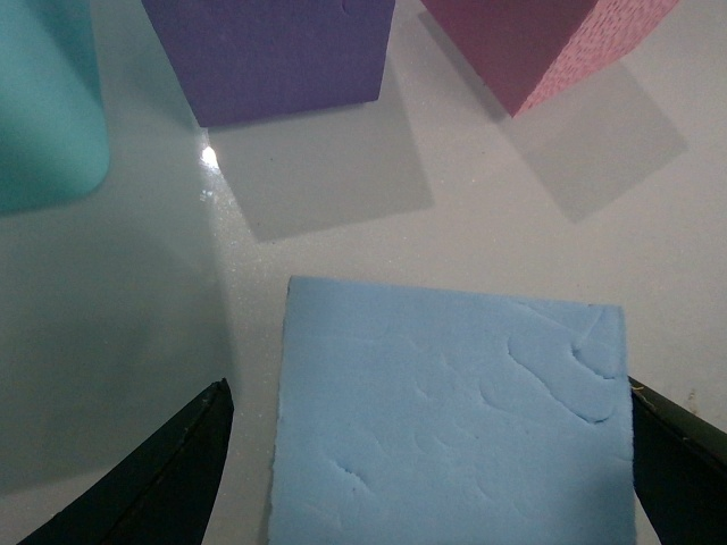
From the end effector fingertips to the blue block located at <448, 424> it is 3 cm.
